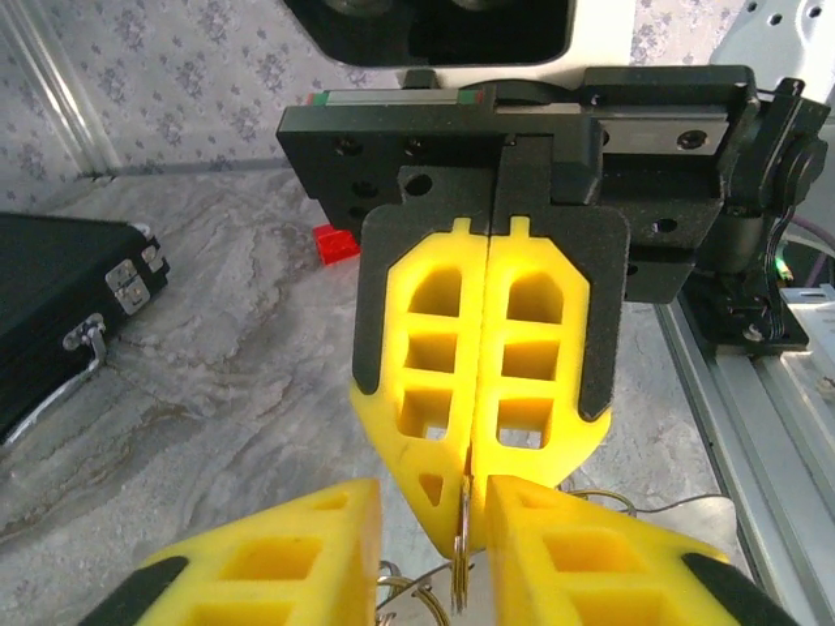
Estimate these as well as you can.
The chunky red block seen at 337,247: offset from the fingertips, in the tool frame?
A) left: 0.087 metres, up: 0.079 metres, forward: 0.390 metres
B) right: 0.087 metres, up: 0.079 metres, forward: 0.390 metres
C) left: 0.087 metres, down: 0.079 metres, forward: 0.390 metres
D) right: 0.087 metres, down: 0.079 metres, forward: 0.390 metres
C)

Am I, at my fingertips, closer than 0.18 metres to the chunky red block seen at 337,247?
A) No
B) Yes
A)

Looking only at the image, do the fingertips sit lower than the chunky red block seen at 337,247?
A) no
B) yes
B)

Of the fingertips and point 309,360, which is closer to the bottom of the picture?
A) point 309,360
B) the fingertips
B)

